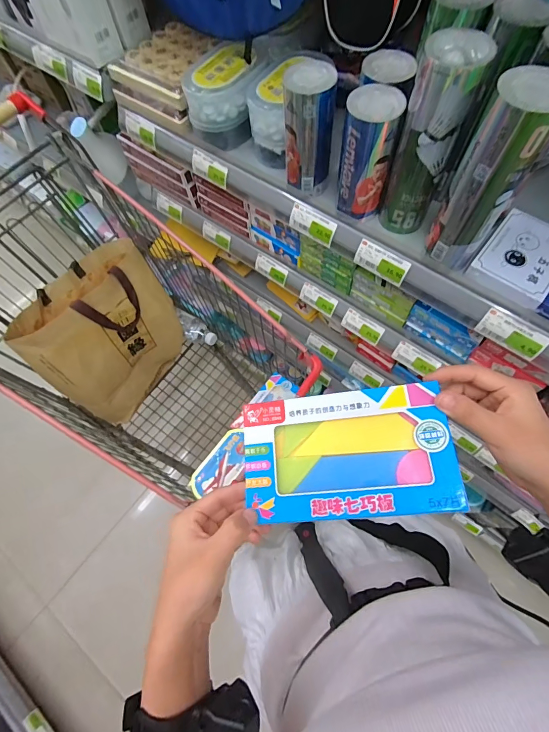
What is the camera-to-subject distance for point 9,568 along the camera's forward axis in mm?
1242

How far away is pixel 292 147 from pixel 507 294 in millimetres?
346

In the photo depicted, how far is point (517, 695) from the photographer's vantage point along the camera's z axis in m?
0.18

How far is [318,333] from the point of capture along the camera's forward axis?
884 mm

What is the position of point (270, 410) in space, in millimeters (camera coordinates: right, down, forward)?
(-3, 39, 322)

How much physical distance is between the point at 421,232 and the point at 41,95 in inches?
56.84

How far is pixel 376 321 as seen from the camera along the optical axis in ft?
2.25

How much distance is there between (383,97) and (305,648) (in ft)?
1.96

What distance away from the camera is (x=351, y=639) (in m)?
0.31

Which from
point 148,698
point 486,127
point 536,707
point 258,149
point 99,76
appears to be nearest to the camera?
point 536,707

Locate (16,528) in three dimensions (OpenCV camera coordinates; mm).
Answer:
(-918, 580, 1293)

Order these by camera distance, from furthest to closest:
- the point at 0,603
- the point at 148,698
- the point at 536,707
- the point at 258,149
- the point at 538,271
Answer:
the point at 0,603, the point at 258,149, the point at 538,271, the point at 148,698, the point at 536,707

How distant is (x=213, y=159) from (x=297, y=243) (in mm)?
201

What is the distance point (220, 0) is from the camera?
19.29 inches

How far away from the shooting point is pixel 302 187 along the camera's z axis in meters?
0.55

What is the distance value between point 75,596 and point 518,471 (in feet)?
4.75

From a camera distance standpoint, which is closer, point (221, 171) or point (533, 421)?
point (533, 421)

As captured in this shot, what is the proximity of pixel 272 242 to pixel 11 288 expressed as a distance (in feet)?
1.85

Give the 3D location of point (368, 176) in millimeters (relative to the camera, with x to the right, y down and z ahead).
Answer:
(121, -244, 468)

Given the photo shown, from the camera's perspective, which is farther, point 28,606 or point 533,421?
point 28,606

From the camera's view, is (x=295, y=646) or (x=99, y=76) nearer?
(x=295, y=646)

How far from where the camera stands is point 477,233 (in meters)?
0.44

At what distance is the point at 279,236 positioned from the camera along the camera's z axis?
69.5 cm
